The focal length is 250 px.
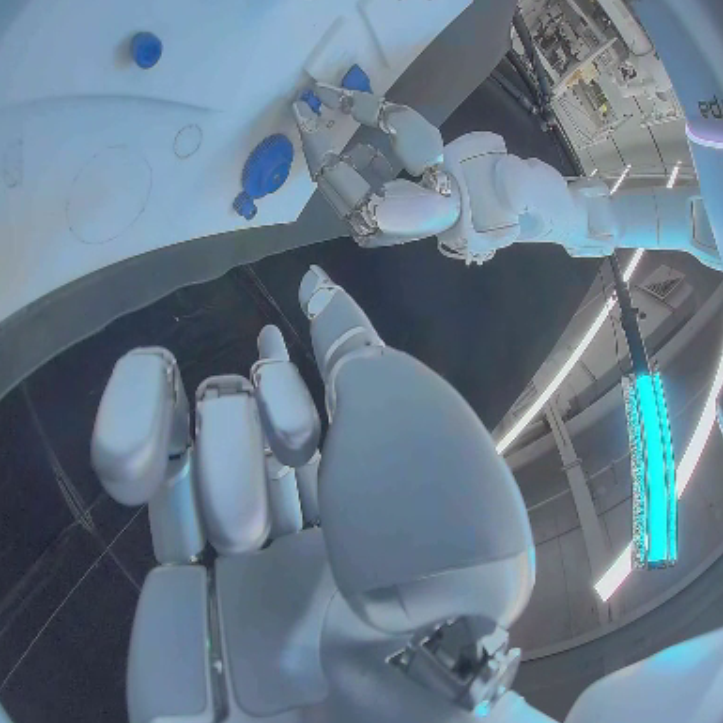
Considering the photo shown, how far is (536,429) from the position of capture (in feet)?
8.25

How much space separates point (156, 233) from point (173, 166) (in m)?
0.06

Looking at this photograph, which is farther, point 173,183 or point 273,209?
point 273,209

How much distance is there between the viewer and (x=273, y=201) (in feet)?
0.99

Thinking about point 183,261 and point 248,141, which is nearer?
point 248,141

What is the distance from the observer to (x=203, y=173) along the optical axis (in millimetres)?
171

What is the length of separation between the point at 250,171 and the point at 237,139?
3.2 centimetres

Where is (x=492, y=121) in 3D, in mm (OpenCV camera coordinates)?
(392, -565, 567)

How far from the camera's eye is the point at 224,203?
0.22m

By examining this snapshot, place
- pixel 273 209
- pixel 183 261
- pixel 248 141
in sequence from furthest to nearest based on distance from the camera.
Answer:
pixel 273 209 > pixel 183 261 > pixel 248 141

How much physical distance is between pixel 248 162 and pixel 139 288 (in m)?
0.15

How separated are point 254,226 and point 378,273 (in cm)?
65.4

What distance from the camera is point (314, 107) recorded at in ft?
0.62

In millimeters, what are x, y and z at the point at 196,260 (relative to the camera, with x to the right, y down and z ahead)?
(-191, -97, 248)

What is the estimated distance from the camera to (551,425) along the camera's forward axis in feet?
6.74

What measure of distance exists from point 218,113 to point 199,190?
0.06 m

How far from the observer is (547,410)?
2.16m

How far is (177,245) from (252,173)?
0.311ft

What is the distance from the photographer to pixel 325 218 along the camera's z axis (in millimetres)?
529

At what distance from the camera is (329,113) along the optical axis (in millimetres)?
241

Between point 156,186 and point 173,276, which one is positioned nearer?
point 156,186

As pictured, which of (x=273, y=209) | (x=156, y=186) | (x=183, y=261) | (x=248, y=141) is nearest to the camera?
(x=156, y=186)

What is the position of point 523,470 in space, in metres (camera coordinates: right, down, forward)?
(1.875, 0.980, 2.486)
